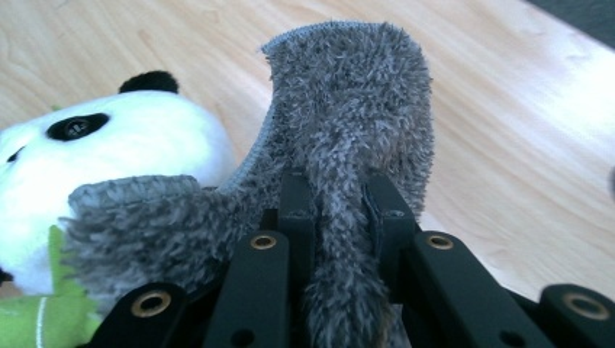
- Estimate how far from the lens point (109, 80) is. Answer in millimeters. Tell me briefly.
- The depth of point (109, 80) is 278 mm.
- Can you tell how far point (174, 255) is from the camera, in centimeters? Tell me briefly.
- From where the picture was taken, point (174, 255) is about 9.0 cm away.
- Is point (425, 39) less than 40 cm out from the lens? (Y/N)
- Y.
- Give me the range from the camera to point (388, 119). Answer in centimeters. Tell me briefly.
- Point (388, 119) is at a depth of 12.5 cm.
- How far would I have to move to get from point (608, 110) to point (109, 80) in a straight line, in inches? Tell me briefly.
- From point (608, 110) to point (109, 80) it is 15.7 in.
